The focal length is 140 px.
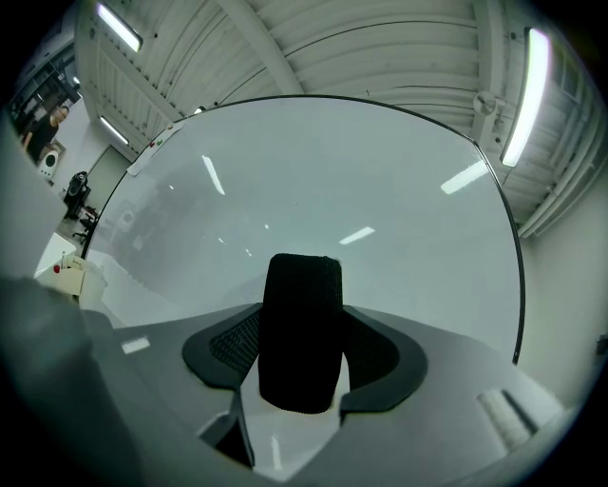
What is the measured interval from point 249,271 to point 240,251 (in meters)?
0.02

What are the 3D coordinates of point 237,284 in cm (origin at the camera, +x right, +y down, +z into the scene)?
(-6.0, 4.1, 11.9)

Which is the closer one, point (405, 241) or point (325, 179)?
point (405, 241)

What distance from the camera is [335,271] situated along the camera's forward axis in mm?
93

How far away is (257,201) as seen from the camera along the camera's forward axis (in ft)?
0.49

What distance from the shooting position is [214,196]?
161 mm

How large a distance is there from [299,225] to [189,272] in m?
0.13

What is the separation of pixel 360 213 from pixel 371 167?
69 millimetres

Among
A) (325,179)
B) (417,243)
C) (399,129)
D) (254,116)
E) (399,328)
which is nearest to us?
(399,328)

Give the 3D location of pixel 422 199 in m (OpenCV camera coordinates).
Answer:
(0.132, -0.045, 0.131)

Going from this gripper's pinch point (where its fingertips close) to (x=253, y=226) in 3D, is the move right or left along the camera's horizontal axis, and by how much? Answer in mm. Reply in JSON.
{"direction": "left", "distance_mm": 44}

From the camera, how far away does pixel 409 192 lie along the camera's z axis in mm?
135

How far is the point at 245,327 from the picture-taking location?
68mm

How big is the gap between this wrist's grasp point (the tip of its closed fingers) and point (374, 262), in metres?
0.08

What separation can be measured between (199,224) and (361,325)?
18.6cm

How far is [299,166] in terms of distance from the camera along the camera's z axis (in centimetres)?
16.1

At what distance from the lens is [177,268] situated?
0.13 meters

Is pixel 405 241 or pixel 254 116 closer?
pixel 405 241

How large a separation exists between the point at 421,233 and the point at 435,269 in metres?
0.04

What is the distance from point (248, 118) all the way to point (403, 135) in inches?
11.61

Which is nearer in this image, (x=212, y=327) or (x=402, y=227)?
(x=212, y=327)

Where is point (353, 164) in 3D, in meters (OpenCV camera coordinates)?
(0.060, -0.091, 0.156)

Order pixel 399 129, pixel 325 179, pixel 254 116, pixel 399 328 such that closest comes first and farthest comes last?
pixel 399 328
pixel 325 179
pixel 399 129
pixel 254 116

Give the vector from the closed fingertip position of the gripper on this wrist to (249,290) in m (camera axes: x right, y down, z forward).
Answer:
(-0.041, -0.009, 0.010)

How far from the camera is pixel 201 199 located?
0.16 metres

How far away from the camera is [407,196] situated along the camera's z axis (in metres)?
0.13

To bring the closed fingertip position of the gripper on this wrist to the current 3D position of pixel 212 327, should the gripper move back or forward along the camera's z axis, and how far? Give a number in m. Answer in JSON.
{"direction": "back", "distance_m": 0.054}
